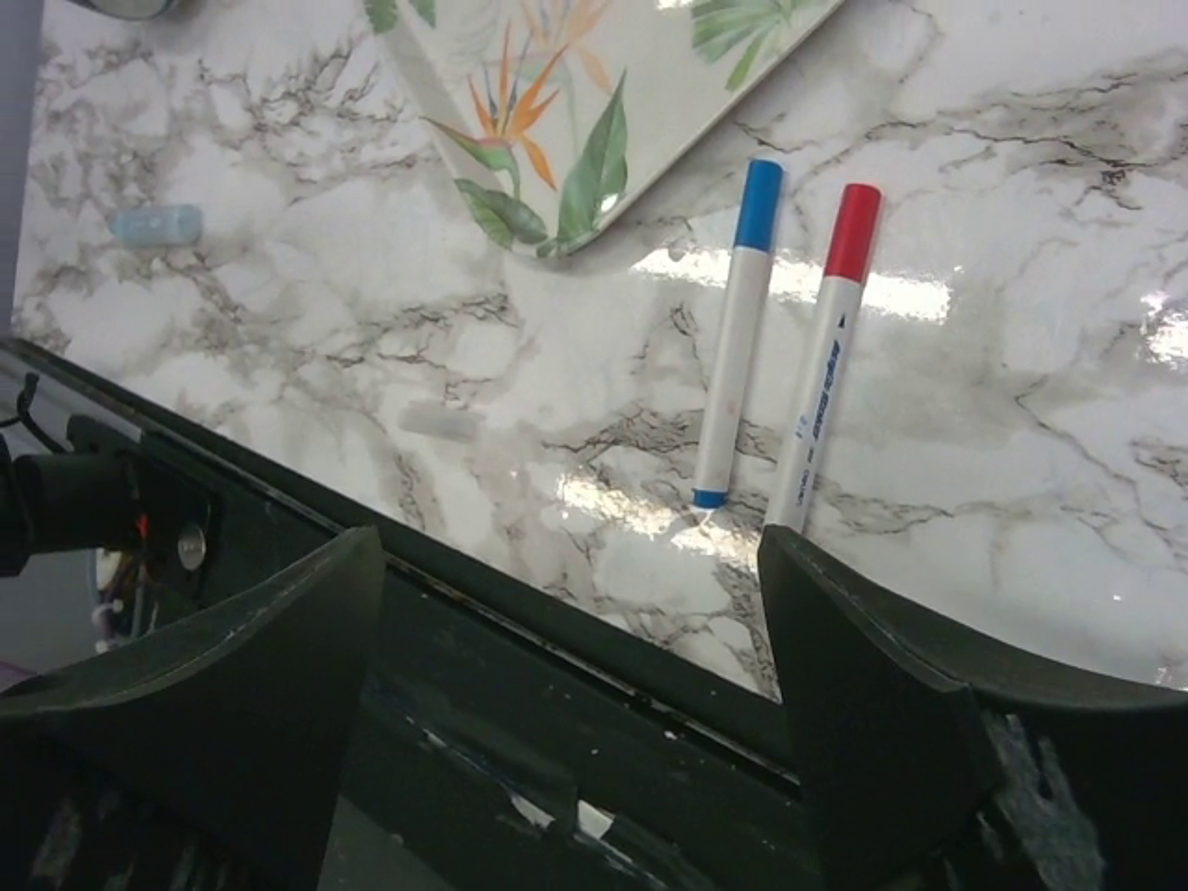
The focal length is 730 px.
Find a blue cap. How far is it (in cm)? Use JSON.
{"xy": [765, 175], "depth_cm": 24.9}
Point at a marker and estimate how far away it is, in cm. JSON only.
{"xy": [748, 283], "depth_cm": 25.3}
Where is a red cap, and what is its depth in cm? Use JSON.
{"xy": [856, 223], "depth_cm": 23.3}
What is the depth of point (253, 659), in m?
0.09
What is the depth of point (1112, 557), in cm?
20.3
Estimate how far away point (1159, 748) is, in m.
0.05
